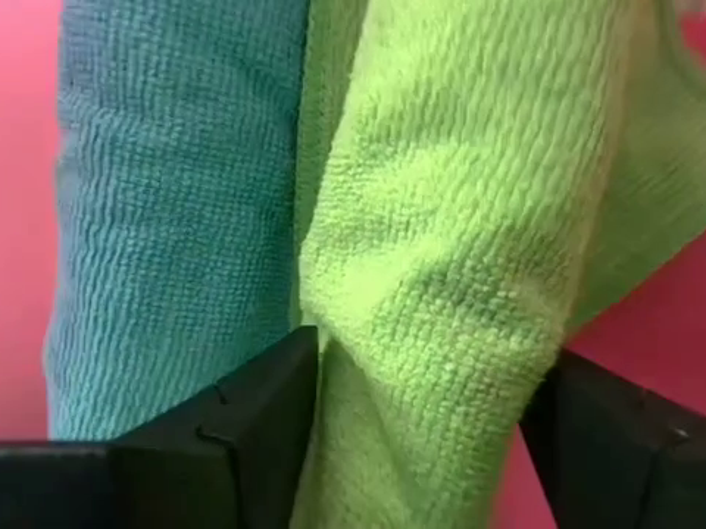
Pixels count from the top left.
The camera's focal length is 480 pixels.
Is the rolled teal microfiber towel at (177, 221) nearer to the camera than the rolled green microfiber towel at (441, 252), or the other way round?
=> Going with the rolled green microfiber towel.
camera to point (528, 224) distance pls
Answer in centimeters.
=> Roughly 7.6 cm from the viewpoint.
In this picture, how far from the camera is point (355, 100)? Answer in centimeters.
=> Roughly 9.1 cm.
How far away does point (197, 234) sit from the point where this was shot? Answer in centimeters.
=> Looks like 10.3 cm.
